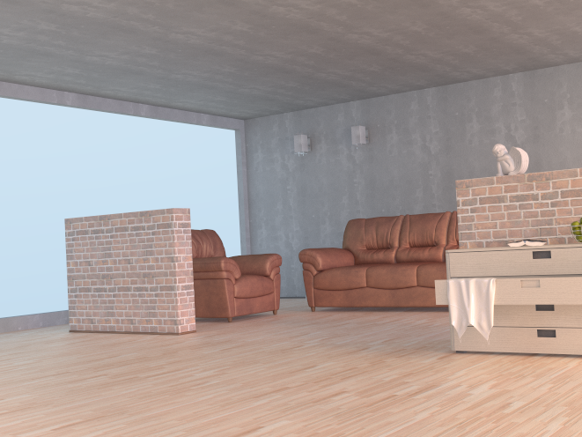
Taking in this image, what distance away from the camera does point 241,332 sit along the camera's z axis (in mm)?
6451

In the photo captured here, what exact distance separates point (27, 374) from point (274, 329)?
231 centimetres

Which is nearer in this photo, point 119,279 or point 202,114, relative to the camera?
point 119,279

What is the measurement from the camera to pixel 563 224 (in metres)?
4.62

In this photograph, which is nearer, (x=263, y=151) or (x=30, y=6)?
(x=30, y=6)

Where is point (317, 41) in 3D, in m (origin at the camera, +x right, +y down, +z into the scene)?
(0.23, -1.55, 6.88)

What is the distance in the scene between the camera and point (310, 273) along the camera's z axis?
8079 millimetres

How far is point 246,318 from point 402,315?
5.26ft

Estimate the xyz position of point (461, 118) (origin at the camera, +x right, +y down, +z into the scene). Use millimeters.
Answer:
(1972, -1154, 8931)

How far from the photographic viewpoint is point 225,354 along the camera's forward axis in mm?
5140

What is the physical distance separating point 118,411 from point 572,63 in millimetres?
6511

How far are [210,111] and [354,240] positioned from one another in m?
2.81

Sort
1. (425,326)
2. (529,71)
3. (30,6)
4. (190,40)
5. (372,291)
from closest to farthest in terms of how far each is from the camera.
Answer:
(30,6)
(425,326)
(190,40)
(372,291)
(529,71)

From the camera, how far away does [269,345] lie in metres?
5.47

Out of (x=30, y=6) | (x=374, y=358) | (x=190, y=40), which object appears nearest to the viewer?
(x=374, y=358)

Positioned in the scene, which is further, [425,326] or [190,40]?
[190,40]

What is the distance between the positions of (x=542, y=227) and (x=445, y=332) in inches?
50.2

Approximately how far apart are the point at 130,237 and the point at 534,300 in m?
3.90

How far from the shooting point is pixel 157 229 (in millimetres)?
6685

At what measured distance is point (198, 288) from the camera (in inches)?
297

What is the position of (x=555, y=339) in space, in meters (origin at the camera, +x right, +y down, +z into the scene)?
(1.44, 0.66, 4.20)

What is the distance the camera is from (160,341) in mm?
6153

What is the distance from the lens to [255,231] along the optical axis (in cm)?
1076
